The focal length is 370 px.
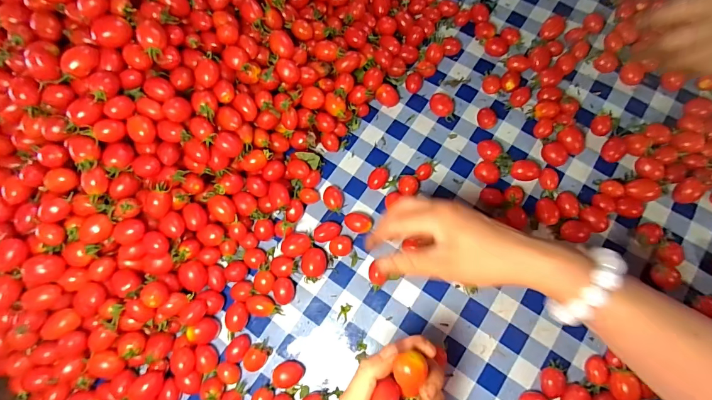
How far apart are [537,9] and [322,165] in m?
0.398

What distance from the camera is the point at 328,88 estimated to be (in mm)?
477

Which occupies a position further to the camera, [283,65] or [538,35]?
[538,35]

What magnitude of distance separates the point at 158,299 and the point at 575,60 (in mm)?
590

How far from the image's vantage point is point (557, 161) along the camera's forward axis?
0.450 m

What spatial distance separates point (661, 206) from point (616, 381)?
0.704 feet

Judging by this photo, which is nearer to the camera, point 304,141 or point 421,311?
point 421,311

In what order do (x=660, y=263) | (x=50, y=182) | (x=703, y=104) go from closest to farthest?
1. (x=50, y=182)
2. (x=660, y=263)
3. (x=703, y=104)

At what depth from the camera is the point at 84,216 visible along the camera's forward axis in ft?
1.240

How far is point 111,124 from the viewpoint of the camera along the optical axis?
0.373 meters

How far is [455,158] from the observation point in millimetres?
476

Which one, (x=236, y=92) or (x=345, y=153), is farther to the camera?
(x=345, y=153)

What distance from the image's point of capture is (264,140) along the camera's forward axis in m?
0.446

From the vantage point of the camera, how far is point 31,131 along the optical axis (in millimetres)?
377

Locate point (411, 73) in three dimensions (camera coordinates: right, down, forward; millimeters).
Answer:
(76, -173, 508)

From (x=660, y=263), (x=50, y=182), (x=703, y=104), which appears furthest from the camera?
(x=703, y=104)

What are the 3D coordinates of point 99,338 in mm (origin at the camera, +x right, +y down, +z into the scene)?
(-256, 138, 378)

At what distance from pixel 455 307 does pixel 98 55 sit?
0.458 metres

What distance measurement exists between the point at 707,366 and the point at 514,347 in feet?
0.620

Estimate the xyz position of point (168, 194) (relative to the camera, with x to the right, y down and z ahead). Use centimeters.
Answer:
(-19.4, -0.6, 38.9)

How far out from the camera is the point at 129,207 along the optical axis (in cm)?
37.4

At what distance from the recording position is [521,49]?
522 mm

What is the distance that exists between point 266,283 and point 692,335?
37.2cm
